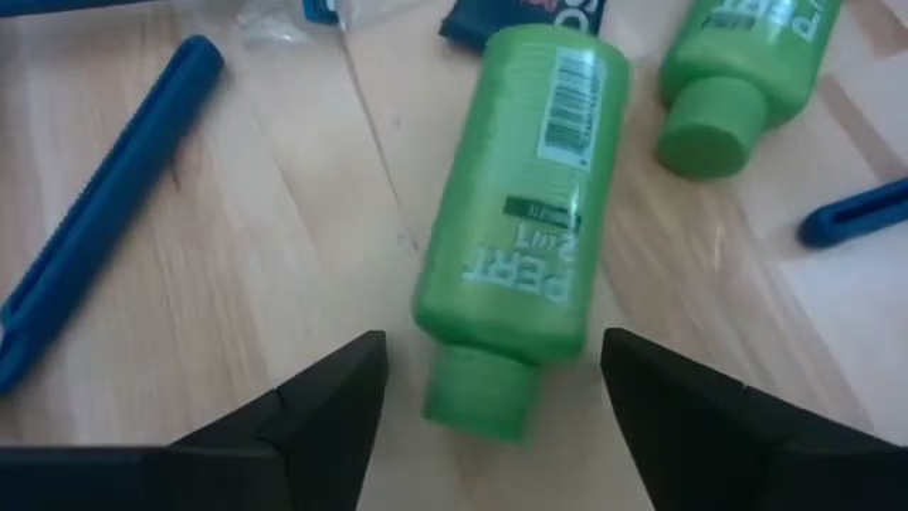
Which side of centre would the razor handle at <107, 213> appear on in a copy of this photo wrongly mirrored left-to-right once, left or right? right
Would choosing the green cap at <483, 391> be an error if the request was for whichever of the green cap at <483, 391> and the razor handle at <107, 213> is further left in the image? yes
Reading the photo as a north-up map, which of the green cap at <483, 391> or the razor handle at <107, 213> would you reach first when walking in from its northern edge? the razor handle
